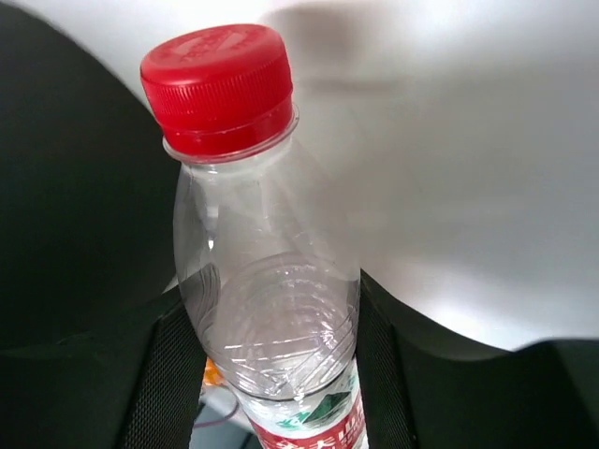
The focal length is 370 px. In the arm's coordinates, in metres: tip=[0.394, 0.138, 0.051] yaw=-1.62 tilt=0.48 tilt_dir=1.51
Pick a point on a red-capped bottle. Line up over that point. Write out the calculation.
Red-capped bottle: at (267, 262)
Going straight down, the gripper lands at: (325, 208)
Gap right in the picture ≈ 0.013 m, ignoring height (the point only appears left of the landing spot because of the viewpoint)
Gap up in the picture ≈ 0.049 m, ignoring height (the point only appears below the landing spot because of the viewpoint)
Picture right, in the arm's axes = (cos(yaw), sin(yaw)) = (cos(-1.62), sin(-1.62)) = (-0.049, -0.999)
Picture up, in the arm's axes = (-sin(yaw), cos(yaw)) = (0.999, -0.049)
Move = gap right * picture right + gap up * picture up = 0.013 * (-0.049, -0.999) + 0.049 * (0.999, -0.049) = (0.048, -0.015) m
New position = tip + move = (0.394, 0.138) + (0.048, -0.015) = (0.442, 0.123) m
Length of the move = sqrt(0.048^2 + (-0.015)^2) = 0.050 m
Lined up already (within 0.02 m)? 0.050 >= 0.02, so no
